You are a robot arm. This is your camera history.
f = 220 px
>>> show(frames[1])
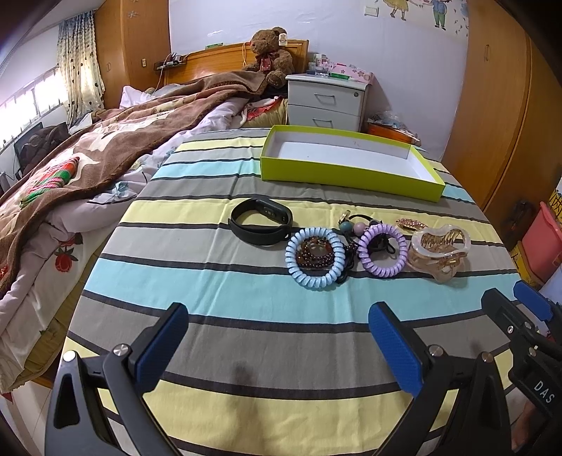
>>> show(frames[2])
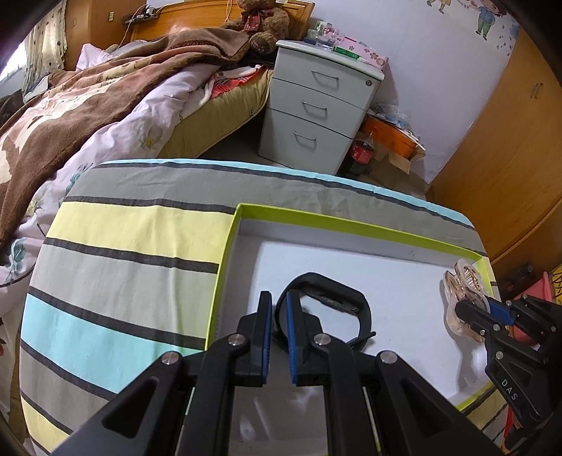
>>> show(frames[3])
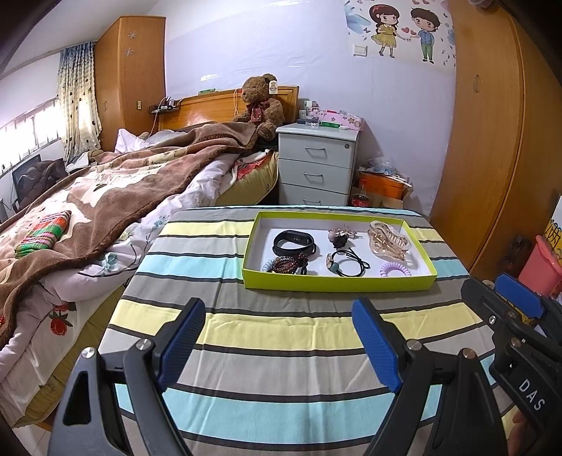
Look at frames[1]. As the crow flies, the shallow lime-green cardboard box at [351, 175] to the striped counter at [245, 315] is 21 cm.
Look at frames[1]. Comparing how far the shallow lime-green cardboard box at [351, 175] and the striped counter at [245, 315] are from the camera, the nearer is the striped counter.
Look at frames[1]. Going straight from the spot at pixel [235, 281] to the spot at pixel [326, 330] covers 9 cm.
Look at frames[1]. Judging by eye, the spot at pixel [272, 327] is 15 cm from the camera.
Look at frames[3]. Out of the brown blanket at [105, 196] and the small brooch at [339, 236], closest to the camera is the small brooch.
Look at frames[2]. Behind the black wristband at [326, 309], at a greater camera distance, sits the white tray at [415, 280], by 3 cm.
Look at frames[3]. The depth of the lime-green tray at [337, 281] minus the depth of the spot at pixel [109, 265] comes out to -15 cm.
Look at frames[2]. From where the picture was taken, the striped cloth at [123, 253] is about 13 cm away.
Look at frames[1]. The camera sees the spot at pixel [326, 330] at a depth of 15 cm.
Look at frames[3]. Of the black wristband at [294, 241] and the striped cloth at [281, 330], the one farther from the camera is the black wristband.
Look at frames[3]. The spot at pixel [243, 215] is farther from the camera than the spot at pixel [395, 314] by 19 cm.
